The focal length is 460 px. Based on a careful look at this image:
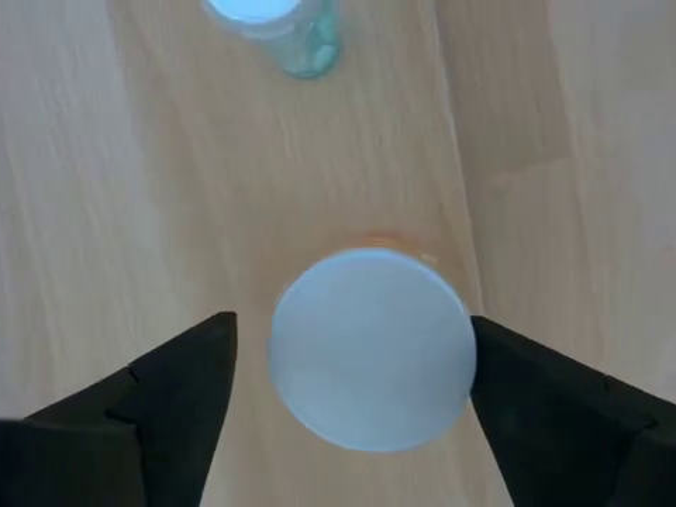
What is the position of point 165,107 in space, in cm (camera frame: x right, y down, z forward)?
(-6.2, -5.2, 16.0)

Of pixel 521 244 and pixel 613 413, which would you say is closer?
pixel 613 413

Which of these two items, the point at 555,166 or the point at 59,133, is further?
the point at 555,166

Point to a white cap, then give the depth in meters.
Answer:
[372, 349], 0.095 meters

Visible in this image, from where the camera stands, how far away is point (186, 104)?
15.9 centimetres

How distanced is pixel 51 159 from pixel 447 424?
16.6cm

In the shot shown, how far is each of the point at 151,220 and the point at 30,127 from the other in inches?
2.33

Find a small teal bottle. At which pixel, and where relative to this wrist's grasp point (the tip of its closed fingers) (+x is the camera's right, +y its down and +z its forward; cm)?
(282, 28), offset (-1.6, -7.3, -0.4)

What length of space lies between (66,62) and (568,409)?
7.35 inches

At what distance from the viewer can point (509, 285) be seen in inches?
8.01

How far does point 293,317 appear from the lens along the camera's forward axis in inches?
3.76

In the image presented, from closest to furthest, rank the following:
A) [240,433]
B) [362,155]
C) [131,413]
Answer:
[131,413] < [362,155] < [240,433]

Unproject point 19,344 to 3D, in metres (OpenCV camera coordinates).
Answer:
(-0.133, 0.038, 0.180)

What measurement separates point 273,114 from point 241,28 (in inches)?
2.11

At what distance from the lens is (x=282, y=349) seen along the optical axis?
3.82 inches

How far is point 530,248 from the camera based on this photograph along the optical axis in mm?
200

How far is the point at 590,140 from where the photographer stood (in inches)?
7.55

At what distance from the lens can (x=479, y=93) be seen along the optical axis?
0.193 metres

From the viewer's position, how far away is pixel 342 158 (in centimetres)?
15.7
